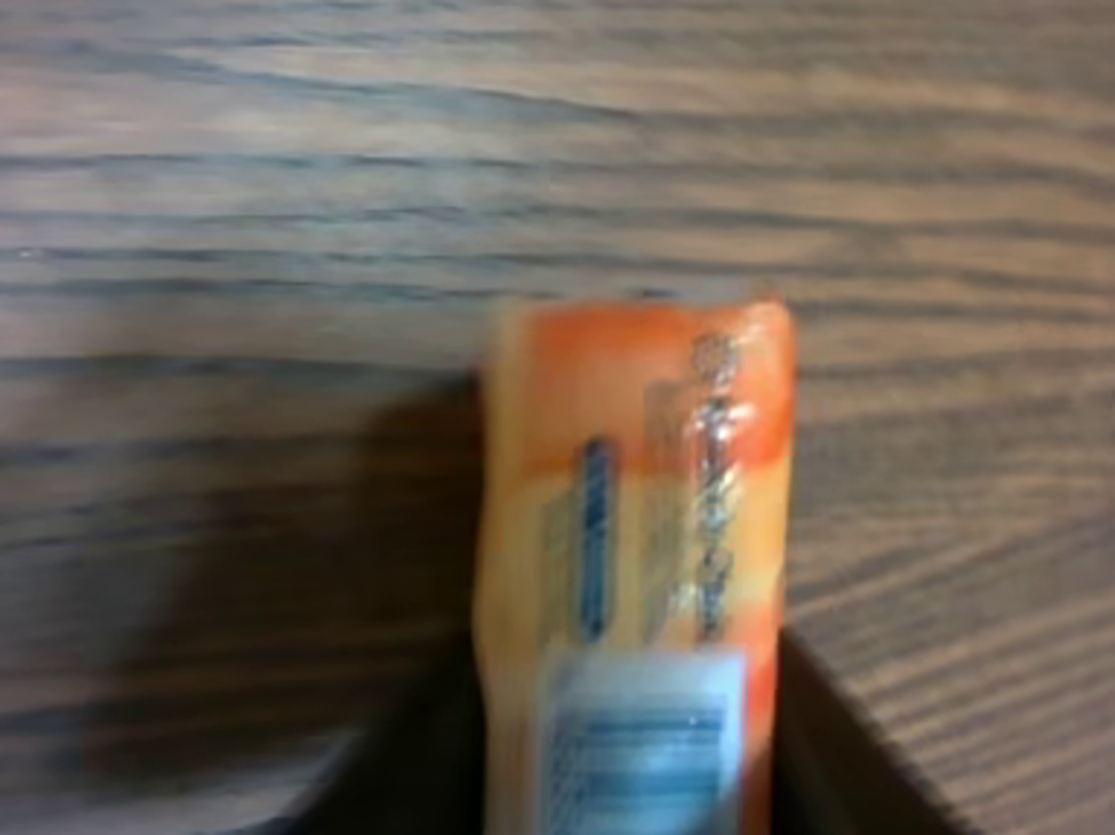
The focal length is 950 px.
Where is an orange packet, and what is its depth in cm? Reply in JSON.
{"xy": [639, 388], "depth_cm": 6.6}
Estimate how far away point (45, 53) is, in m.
0.105
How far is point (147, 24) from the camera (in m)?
0.109
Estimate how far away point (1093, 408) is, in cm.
15.5
